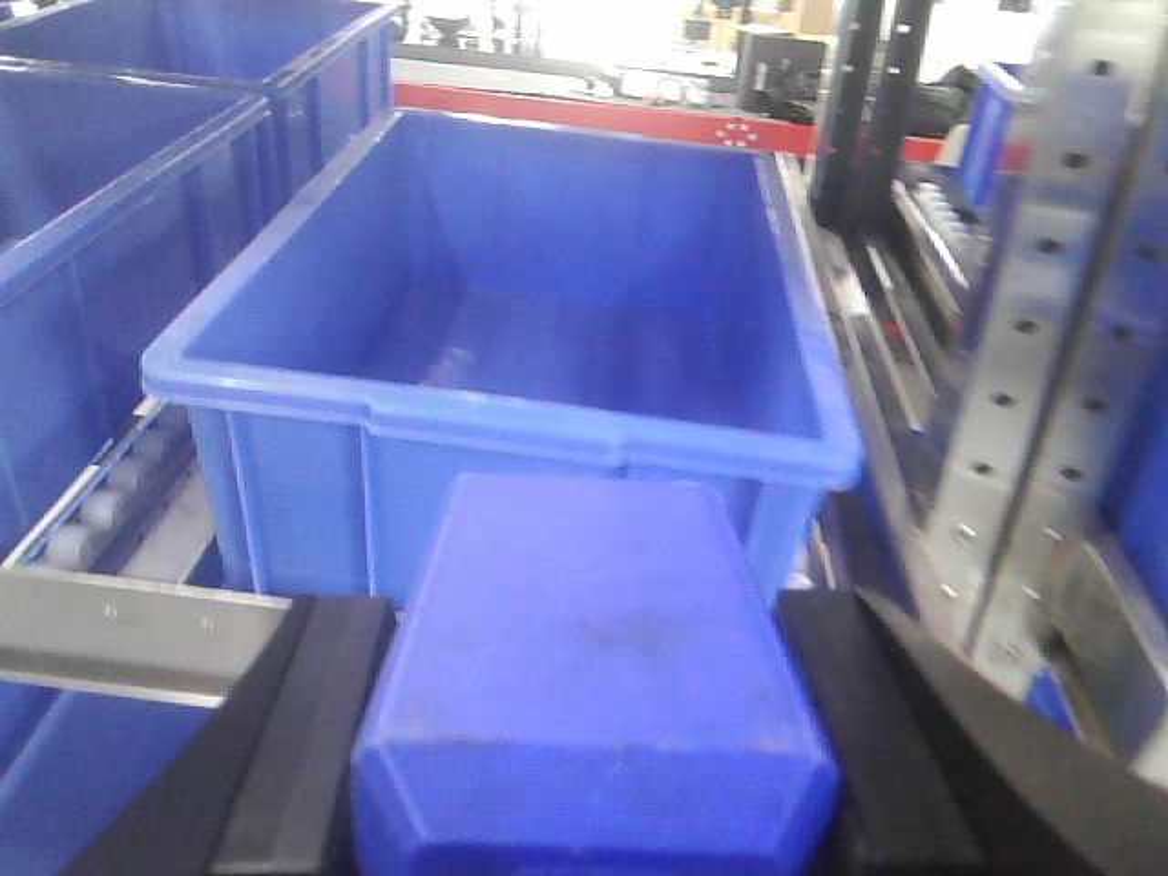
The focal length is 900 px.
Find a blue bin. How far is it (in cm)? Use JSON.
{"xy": [590, 707], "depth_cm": 7.8}
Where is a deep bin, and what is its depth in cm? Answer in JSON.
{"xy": [530, 296], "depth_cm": 89.6}
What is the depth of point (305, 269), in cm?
60.8
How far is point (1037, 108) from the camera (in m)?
0.502
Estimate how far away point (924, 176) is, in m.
1.271
